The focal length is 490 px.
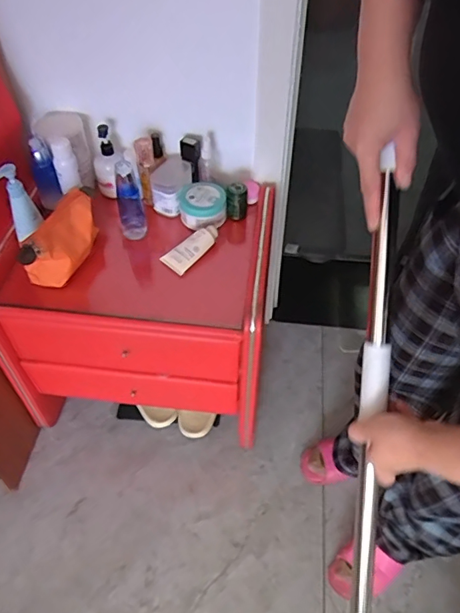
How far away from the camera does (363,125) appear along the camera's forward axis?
1.531ft

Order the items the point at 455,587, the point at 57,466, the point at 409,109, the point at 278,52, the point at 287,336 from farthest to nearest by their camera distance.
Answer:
the point at 287,336
the point at 57,466
the point at 455,587
the point at 278,52
the point at 409,109

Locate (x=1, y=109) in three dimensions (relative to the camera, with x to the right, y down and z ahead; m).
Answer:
(-0.448, -0.385, 0.958)

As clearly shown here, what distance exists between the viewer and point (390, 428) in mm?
484

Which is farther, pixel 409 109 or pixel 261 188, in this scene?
pixel 261 188

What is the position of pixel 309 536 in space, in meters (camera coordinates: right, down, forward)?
(0.171, 0.494, 1.049)

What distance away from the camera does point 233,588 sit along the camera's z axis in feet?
3.257

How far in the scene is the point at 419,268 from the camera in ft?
2.100

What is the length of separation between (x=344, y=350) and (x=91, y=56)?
3.350 feet

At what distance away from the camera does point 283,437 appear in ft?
3.925

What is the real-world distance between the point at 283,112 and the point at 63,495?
950mm

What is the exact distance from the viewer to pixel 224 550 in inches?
40.95

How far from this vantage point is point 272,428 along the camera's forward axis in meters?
1.212

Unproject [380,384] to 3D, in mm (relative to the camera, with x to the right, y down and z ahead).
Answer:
(162, 84, 527)

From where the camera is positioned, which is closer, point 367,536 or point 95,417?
point 367,536

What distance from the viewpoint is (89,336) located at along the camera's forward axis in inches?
35.11

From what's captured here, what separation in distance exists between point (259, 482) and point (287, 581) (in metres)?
0.208

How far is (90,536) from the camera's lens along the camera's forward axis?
106.3 cm

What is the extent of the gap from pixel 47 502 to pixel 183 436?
335 mm

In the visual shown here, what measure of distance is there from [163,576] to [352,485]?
449mm

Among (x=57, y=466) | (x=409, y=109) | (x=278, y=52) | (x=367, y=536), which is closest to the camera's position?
(x=409, y=109)

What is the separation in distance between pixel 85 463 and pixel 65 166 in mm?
681
